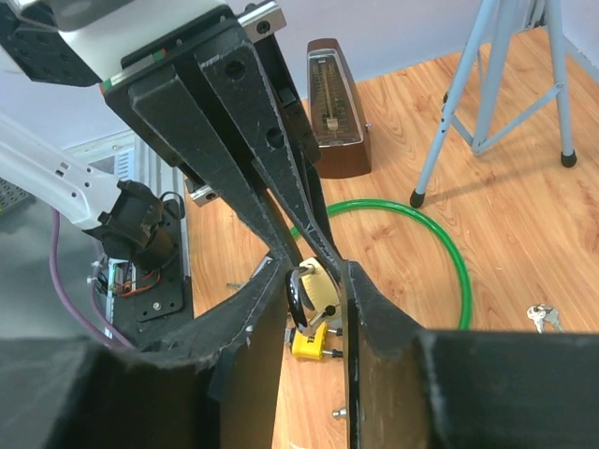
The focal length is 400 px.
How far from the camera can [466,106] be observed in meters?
0.654

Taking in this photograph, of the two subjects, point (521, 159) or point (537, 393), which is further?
point (521, 159)

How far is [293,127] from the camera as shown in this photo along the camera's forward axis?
0.667ft

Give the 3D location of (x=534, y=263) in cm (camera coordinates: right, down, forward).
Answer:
(30.3, 5.0, 49.5)

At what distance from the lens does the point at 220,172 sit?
0.576 ft

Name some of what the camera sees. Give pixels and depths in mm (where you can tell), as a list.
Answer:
- shackle (294,295)
- brown metronome (336,107): 546 mm

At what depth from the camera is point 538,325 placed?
1.494 feet

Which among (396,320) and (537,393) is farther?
(396,320)

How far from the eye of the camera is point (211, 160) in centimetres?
17.3

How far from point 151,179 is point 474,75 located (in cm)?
60.0

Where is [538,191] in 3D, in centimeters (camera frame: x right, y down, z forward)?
(34.0, -4.7, 54.6)

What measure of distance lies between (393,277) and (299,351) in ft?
0.513

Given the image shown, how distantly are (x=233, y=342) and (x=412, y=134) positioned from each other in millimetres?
630

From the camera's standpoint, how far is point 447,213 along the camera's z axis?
55.9cm

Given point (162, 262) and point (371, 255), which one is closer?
point (371, 255)

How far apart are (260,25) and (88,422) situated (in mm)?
162

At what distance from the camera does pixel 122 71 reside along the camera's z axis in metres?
0.158

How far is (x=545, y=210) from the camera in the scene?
528 millimetres
